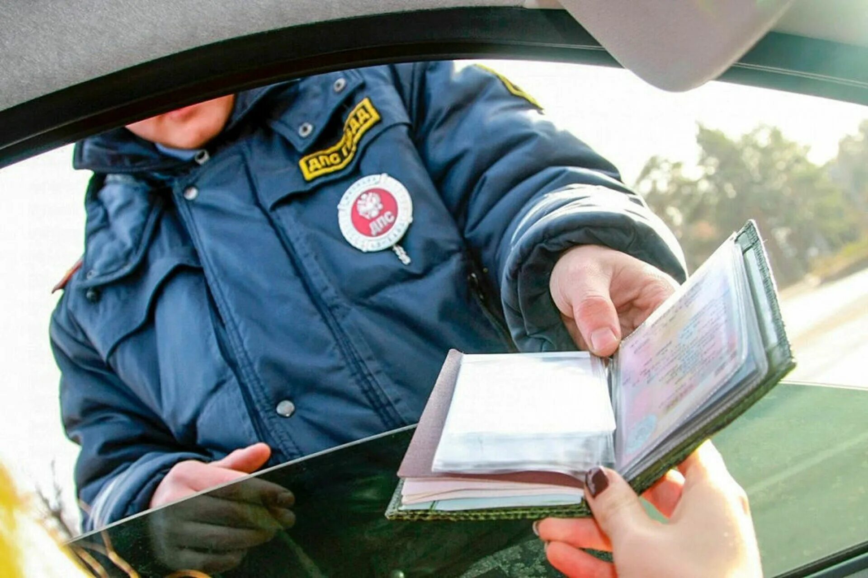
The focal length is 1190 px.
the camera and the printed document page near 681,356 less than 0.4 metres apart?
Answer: No.
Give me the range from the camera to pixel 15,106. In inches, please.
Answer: Estimated at 23.1 inches.
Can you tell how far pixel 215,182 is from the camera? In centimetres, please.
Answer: The camera is 96.1 centimetres from pixel 215,182.
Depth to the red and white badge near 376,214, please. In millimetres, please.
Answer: Maybe 923 millimetres.
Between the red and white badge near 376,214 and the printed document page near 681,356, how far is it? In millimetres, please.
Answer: 374 millimetres
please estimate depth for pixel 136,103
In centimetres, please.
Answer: The camera is 60.6 centimetres from pixel 136,103.
